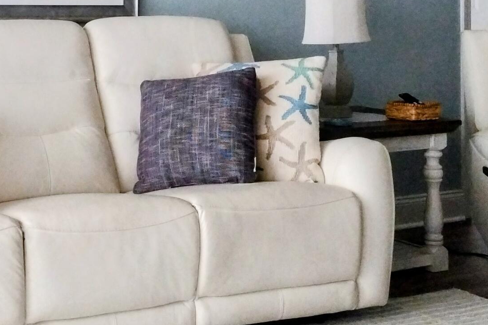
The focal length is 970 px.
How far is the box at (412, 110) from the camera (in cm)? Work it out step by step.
Edge pixels: (384, 110), (441, 111)
True size ~ 23.1 cm
Size in the image = sqrt((441 - 384)**2 + (111 - 110)**2) = 57 px
Distance from the camera = focal length * true size / size in the image = 970 * 23.1 / 57 = 393.1 cm
